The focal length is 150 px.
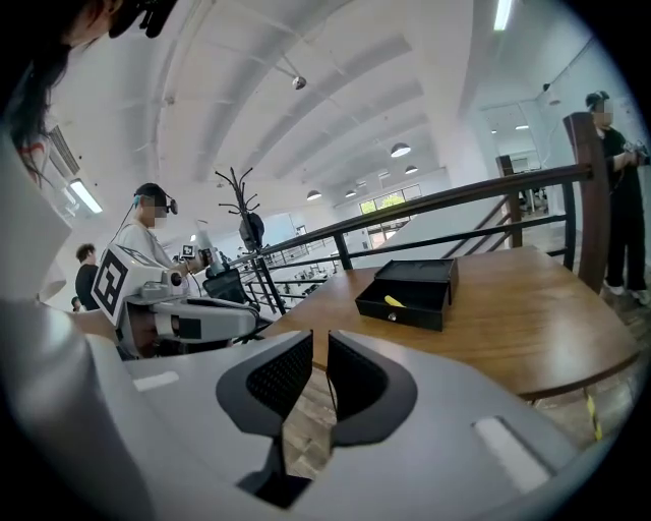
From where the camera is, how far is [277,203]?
206.35 inches

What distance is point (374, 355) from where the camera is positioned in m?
0.070

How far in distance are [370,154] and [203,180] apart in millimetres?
5446

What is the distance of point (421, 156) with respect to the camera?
436.5cm

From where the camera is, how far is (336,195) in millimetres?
6458

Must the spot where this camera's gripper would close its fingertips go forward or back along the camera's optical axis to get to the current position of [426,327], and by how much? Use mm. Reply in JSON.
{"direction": "forward", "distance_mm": 194}

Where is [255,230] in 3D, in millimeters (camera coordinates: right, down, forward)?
(-551, -218, 1143)

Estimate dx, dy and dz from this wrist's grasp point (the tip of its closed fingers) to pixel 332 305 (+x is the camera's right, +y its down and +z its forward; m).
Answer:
(0.032, 0.131, 0.473)

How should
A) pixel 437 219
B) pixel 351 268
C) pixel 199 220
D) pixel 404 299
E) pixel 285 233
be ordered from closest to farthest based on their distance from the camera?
pixel 404 299, pixel 351 268, pixel 437 219, pixel 199 220, pixel 285 233

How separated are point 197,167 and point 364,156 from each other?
5208 millimetres

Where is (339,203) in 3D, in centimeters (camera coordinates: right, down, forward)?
(59.8, -243.7, 656.2)

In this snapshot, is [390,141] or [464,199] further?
[390,141]

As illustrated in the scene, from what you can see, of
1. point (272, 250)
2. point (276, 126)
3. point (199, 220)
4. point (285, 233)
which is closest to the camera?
point (272, 250)

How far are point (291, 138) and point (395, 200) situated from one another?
4.613 meters

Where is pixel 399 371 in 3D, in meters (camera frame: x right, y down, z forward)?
(0.033, 0.050, 0.055)

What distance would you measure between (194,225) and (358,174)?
6.000 meters

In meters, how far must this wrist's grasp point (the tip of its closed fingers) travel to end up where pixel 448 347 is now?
0.310

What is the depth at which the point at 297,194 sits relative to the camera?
563.2 cm

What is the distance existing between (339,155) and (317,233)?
15.757ft

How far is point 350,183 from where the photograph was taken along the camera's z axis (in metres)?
6.322

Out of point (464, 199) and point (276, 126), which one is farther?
point (276, 126)

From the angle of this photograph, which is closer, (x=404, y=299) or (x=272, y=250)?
(x=404, y=299)

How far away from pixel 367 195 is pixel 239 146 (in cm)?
509.5

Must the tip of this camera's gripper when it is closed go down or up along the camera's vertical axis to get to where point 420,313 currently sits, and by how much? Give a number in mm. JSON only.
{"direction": "down", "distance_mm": 72}

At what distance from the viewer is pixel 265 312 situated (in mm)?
2243

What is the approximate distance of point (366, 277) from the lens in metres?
0.732

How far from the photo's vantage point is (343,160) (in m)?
4.917
